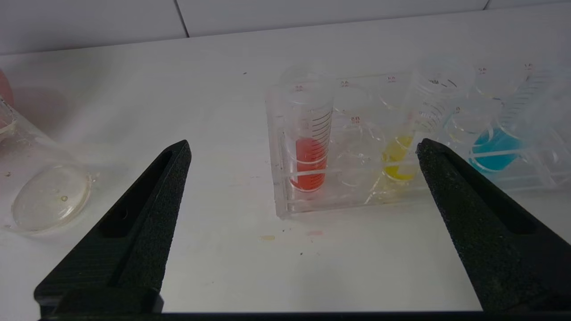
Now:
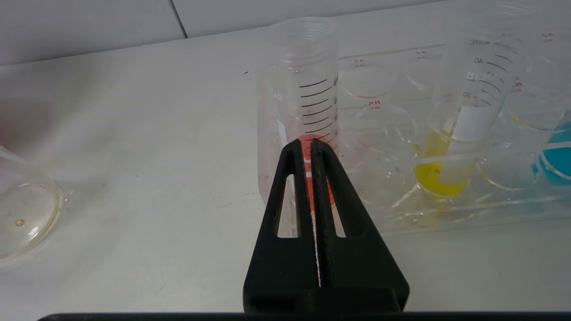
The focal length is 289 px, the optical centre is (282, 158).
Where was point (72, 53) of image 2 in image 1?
[78, 45]
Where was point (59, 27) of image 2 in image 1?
[68, 22]
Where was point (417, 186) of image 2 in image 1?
[383, 173]
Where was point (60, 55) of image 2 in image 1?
[65, 47]
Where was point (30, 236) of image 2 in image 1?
[68, 210]
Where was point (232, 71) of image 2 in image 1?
[232, 71]
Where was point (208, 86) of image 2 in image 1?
[211, 84]
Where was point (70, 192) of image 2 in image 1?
[97, 174]
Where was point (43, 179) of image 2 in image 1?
[71, 163]
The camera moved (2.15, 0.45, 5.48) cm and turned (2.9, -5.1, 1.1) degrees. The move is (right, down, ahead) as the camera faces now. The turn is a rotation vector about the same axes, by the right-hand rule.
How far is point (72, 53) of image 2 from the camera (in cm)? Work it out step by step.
In image 1: (78, 45)
Lens distortion: small
Without the rotation = (78, 45) rotated by (-2.9, 5.1, -1.1) degrees = (116, 71)
Shift in x = 116 − 72 = 44 px
Pixels from centre = 116 − 282 = -166 px
Depth = (focal length × move right − pixels from centre × move ahead) ÷ shift = (289 × 2.15 − (-166) × 5.48) ÷ 44 = (621.35 − (-909.68)) ÷ 44 = 1531.03 ÷ 44 = 34.8 cm
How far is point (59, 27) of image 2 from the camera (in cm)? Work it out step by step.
In image 1: (68, 22)
Lens distortion: small
Without the rotation = (68, 22) rotated by (-2.9, 5.1, -1.1) degrees = (107, 50)
Shift in x = 107 − 59 = 48 px
Pixels from centre = 107 − 282 = -175 px
Depth = (focal length × move right − pixels from centre × move ahead) ÷ shift = (289 × 2.15 − (-175) × 5.48) ÷ 48 = (621.35 − (-959)) ÷ 48 = 1580.35 ÷ 48 = 32.9 cm
